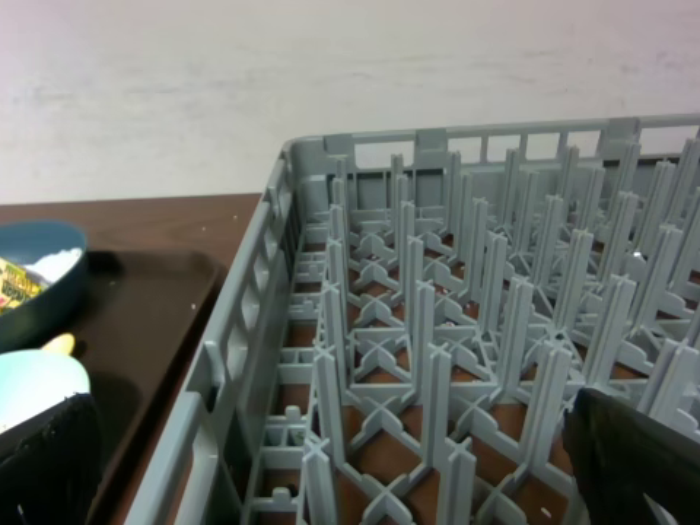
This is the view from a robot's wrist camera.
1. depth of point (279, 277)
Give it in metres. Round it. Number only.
0.36
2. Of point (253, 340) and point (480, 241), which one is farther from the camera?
point (480, 241)
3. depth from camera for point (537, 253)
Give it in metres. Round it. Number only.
0.38
